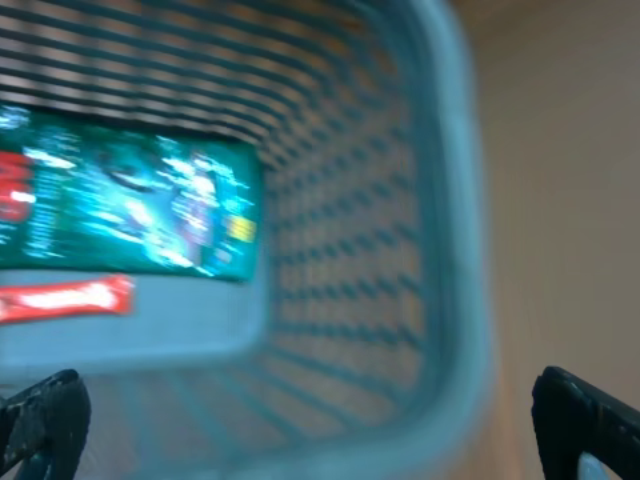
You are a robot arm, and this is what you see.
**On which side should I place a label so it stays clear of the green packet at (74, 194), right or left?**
right

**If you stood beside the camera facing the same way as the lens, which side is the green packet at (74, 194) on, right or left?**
left

